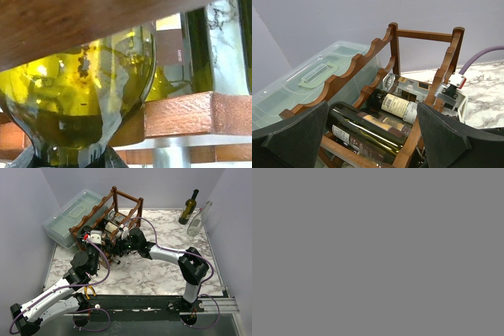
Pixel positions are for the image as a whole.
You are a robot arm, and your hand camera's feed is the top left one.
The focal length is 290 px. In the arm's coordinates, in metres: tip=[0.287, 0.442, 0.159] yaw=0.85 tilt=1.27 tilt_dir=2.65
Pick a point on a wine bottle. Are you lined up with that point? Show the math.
Wine bottle: at (75, 94)
Spot straight below the gripper: (73, 152)
Offset right in the image ≈ 0.035 m
Offset up in the image ≈ 0.009 m
Image right, in the arm's axes = (cos(yaw), sin(yaw)) = (cos(0.85), sin(0.85)) = (0.660, 0.751)
Image up, in the arm's axes = (-sin(yaw), cos(yaw)) = (-0.751, 0.660)
Move = offset right × image right + offset up × image up = 0.035 × (0.660, 0.751) + 0.009 × (-0.751, 0.660) = (0.016, 0.032) m
Goal = tip + move = (0.287, 0.442) + (0.016, 0.032) = (0.303, 0.474) m
Length of the move = √(0.016² + 0.032²) = 0.036 m
Lined up (within 0.02 m)? 0.036 ≥ 0.02, so no
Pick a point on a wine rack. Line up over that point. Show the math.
Wine rack: at (231, 112)
Spot straight below the gripper: (73, 152)
Offset right in the image ≈ 0.077 m
Offset up in the image ≈ 0.004 m
Image right, in the arm's axes = (cos(yaw), sin(yaw)) = (cos(0.85), sin(0.85)) = (0.660, 0.751)
Image up, in the arm's axes = (-sin(yaw), cos(yaw)) = (-0.751, 0.660)
Move = offset right × image right + offset up × image up = 0.077 × (0.660, 0.751) + 0.004 × (-0.751, 0.660) = (0.048, 0.060) m
Goal = tip + move = (0.287, 0.442) + (0.048, 0.060) = (0.335, 0.502) m
Length of the move = √(0.048² + 0.060²) = 0.077 m
Lined up to begin with (within 0.02 m)? 0.077 ≥ 0.02, so no
